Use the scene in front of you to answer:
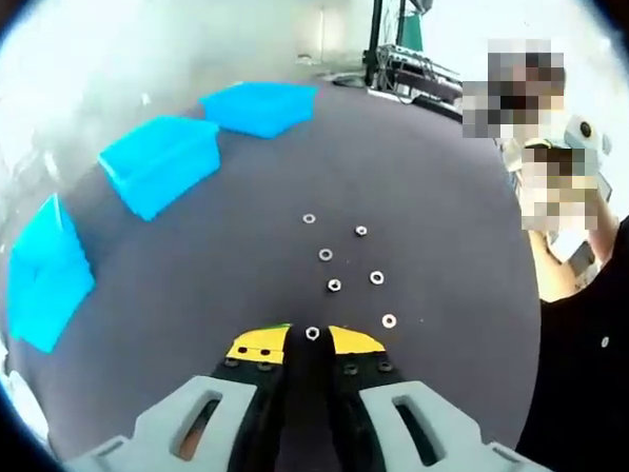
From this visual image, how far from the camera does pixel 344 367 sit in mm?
72

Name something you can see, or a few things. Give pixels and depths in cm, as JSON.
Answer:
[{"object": "held nut", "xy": [390, 320], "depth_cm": 13.3}, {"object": "small silver nut", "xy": [313, 333], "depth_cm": 12.7}, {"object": "dark table", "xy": [433, 198], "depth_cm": 21.8}]

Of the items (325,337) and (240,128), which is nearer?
(325,337)

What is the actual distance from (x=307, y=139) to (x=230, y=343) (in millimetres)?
261

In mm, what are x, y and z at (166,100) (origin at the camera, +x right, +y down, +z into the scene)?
(-343, -313, 365)

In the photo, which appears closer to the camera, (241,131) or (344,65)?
(241,131)

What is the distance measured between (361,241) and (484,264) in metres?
0.123

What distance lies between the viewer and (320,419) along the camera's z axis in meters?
0.092

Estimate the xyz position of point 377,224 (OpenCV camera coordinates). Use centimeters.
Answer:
(5.4, -0.9, 18.8)

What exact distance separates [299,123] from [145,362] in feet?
1.163

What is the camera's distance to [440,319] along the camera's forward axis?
13.2cm

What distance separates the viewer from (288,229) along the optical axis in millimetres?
179

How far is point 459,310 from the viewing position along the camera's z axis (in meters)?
0.136

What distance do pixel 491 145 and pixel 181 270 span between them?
0.634m

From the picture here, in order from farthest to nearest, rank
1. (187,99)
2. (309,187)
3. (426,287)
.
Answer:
(187,99) → (309,187) → (426,287)

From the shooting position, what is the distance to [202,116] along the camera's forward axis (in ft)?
1.193

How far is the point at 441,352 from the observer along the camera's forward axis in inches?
4.59

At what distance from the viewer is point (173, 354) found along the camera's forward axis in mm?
107
